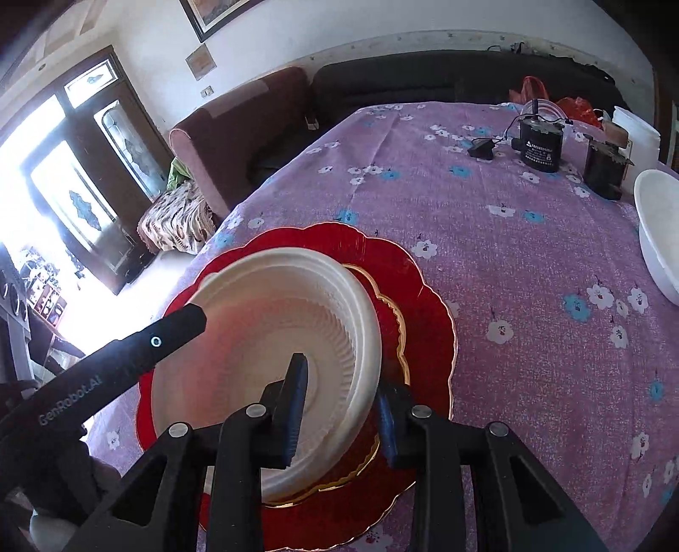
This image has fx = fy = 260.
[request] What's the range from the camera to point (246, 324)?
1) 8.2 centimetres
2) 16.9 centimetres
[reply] 2
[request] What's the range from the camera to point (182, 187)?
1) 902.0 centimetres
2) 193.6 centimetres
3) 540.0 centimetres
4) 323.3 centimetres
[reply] 2
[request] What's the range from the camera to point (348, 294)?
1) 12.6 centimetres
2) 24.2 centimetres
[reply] 1
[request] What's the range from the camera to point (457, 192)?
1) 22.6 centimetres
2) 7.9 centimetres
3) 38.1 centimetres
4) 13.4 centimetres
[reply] 1
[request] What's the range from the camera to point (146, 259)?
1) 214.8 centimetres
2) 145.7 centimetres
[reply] 1
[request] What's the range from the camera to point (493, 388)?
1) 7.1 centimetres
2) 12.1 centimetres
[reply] 2
